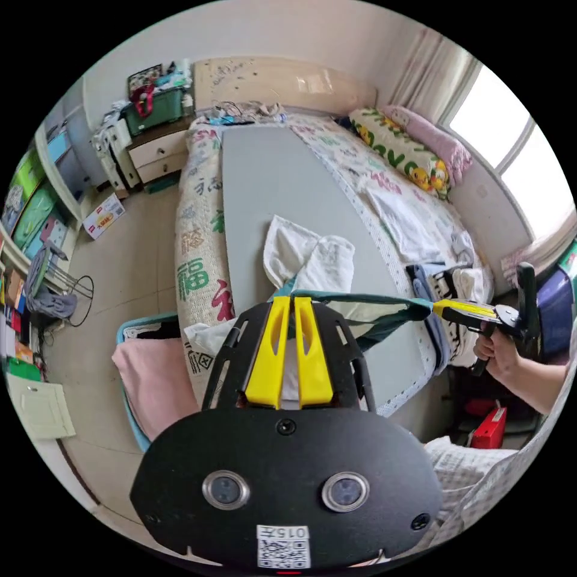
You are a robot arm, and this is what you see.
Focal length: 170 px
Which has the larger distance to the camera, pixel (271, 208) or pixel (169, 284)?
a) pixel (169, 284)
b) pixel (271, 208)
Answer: a
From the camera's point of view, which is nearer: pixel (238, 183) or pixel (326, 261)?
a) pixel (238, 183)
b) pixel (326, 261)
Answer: b
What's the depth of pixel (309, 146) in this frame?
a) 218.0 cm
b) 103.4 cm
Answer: b
